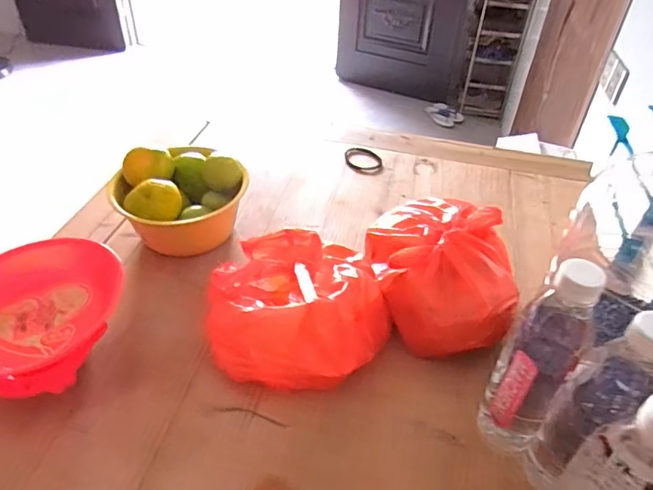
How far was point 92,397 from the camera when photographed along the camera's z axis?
1.759ft

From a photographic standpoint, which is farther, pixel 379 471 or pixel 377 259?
pixel 377 259

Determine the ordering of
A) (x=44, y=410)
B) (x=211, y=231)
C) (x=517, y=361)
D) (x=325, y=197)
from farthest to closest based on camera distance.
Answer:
(x=325, y=197) → (x=211, y=231) → (x=44, y=410) → (x=517, y=361)

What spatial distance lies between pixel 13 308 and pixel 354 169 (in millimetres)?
548

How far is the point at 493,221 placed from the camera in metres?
0.61

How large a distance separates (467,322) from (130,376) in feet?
1.24

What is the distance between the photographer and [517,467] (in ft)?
1.58

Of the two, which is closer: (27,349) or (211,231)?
(27,349)

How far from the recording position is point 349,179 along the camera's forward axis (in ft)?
2.78

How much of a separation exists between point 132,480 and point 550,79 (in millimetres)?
1890

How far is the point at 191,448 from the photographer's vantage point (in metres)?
0.49

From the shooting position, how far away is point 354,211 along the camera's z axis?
78.2cm

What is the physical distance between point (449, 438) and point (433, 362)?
8.4 cm

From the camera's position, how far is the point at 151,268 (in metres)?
0.68

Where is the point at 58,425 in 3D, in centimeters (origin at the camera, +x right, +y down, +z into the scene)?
(-27.7, 18.7, 51.4)

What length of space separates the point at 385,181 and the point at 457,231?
0.29 metres

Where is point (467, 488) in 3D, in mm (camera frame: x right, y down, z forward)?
(133, 229, 468)

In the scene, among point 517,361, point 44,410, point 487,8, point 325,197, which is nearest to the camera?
point 517,361

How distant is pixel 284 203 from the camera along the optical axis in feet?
2.57

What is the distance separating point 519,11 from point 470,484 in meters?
2.67

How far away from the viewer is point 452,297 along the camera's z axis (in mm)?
547

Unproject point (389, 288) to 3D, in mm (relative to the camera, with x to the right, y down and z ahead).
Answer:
(72, 50, 572)

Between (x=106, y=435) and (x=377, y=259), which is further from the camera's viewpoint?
(x=377, y=259)
